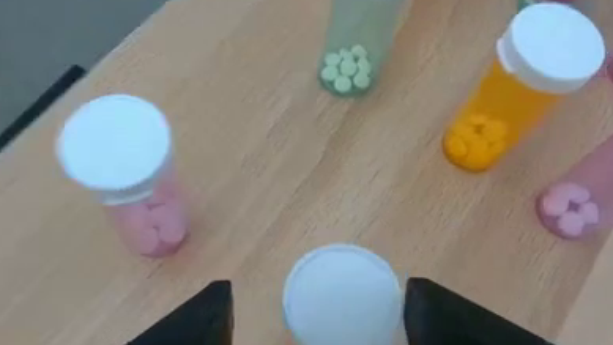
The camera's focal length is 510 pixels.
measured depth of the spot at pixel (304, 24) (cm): 22
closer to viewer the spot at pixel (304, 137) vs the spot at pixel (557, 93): spot at pixel (557, 93)
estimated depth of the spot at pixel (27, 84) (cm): 133
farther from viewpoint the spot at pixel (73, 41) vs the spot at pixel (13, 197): spot at pixel (73, 41)
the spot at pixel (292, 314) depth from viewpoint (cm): 11
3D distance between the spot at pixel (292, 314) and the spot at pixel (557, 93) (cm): 10
